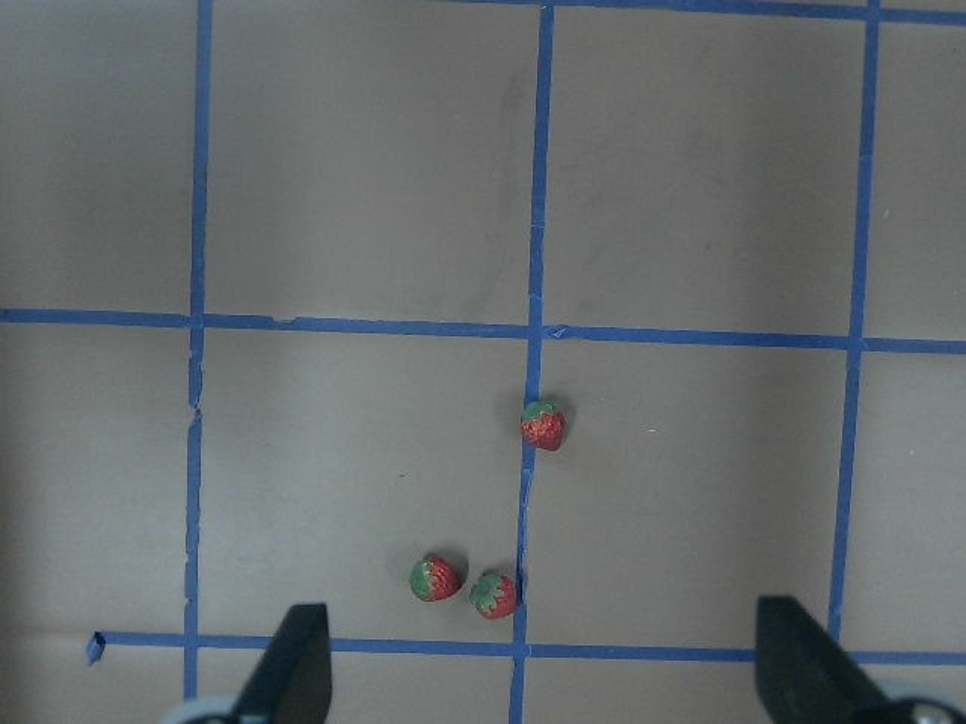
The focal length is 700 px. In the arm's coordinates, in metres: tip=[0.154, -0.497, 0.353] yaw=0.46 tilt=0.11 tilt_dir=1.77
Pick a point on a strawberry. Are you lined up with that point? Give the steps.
Strawberry: at (494, 592)
Where the gripper would land: (494, 446)
Gap right in the image ≈ -0.004 m
Gap up in the image ≈ -0.100 m
Image right, in the arm's axes = (cos(yaw), sin(yaw)) = (cos(0.46), sin(0.46)) = (0.896, 0.444)
Image up, in the arm's axes = (-sin(yaw), cos(yaw)) = (-0.444, 0.896)
Move = gap right * image right + gap up * image up = -0.004 * (0.896, 0.444) + (-0.100) * (-0.444, 0.896) = (0.041, -0.091) m
New position = tip + move = (0.154, -0.497) + (0.041, -0.091) = (0.195, -0.588) m
Distance to move = sqrt(0.041^2 + (-0.091)^2) = 0.100 m
Lined up (within 0.02 m)? 0.100 >= 0.02, so no
